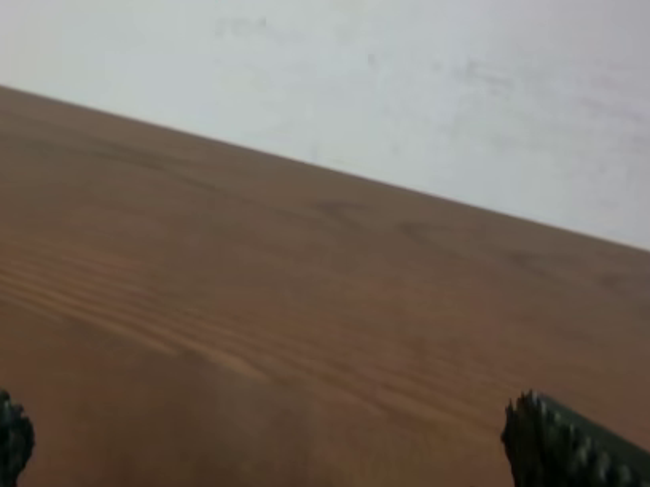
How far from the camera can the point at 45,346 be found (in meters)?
0.295

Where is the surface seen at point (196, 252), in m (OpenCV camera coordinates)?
(-0.105, 0.007, 0.412)

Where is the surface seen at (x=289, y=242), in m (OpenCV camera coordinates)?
(-0.033, -0.001, 0.460)

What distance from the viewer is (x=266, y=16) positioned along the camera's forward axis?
1.783 feet

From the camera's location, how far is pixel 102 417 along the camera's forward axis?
26.6 centimetres

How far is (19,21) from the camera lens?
564 mm

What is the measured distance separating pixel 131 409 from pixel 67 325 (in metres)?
0.079

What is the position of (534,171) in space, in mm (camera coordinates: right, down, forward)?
(232, -81, 603)

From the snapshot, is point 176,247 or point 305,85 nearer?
point 176,247

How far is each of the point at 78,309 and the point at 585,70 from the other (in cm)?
52.3

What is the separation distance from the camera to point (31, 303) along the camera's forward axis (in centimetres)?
32.0

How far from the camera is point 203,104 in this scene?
23.47 inches

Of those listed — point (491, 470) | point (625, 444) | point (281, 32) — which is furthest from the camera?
point (281, 32)

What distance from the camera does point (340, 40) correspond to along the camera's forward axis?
55.0 cm

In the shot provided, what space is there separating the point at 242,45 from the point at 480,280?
0.348m

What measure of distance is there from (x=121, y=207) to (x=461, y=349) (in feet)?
0.991

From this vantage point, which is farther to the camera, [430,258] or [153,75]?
[153,75]

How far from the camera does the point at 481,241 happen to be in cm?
54.8

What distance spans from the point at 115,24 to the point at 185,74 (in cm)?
9.5

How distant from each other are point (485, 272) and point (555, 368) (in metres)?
0.117

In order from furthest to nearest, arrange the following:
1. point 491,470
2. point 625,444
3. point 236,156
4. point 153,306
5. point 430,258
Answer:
point 236,156 → point 430,258 → point 153,306 → point 491,470 → point 625,444

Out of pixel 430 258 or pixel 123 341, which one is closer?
pixel 123 341

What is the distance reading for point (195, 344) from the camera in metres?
0.328
